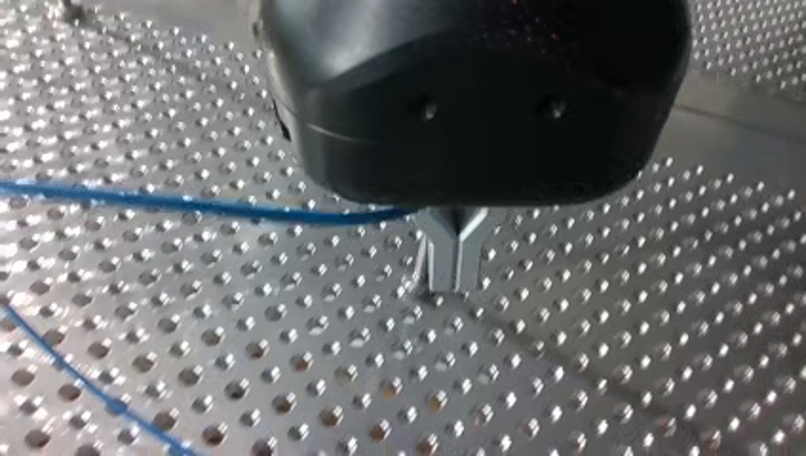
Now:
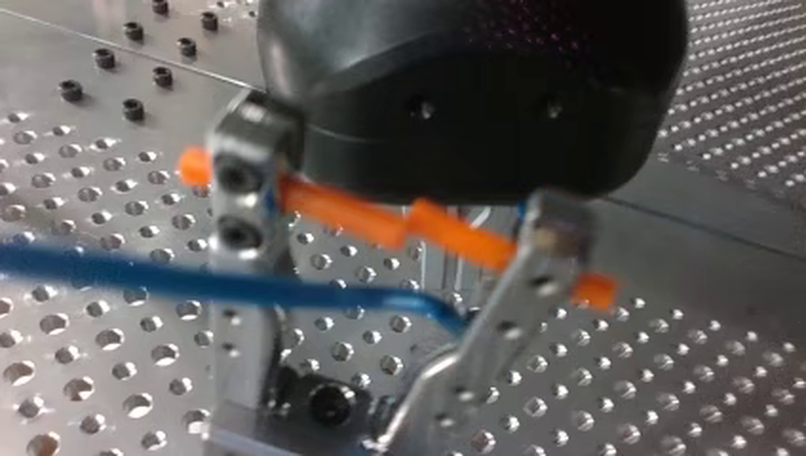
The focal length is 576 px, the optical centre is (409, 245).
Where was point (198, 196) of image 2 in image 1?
hidden
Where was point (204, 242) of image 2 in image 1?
hidden
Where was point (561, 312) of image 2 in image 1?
hidden
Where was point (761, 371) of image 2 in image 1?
[761, 205]
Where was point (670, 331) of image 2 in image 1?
[690, 179]
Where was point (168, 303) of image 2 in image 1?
hidden
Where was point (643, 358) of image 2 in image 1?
[667, 192]
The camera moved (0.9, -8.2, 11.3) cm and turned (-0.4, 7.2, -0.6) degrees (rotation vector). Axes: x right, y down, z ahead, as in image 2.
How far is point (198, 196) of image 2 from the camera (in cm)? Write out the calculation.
Match in image 1: hidden, so can't triangulate
Depth by eye ≈ 25.4 cm
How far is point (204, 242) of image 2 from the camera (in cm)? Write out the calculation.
Match in image 1: hidden, so can't triangulate
Depth by eye ≈ 23.9 cm
